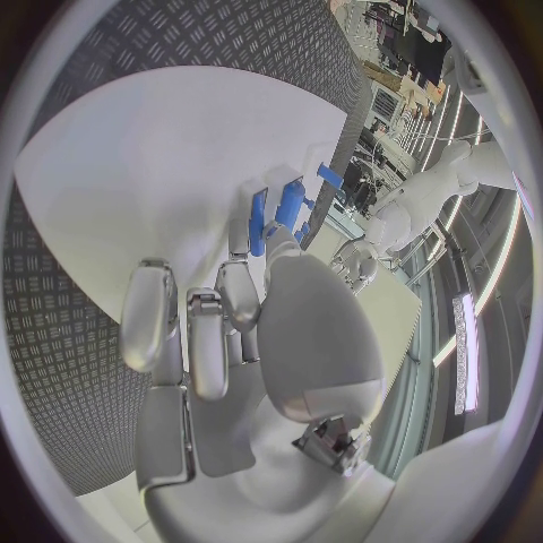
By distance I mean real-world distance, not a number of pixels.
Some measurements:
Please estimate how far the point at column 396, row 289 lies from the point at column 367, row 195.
about 939 millimetres
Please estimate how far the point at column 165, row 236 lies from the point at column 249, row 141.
about 74 millimetres
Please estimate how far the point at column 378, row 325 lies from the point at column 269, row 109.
about 1187 millimetres
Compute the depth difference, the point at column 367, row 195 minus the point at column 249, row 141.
about 1322 millimetres
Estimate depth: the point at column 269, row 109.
about 86 millimetres
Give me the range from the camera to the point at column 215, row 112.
about 61 millimetres
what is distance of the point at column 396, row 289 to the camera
about 927 millimetres
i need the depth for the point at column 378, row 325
about 881 millimetres
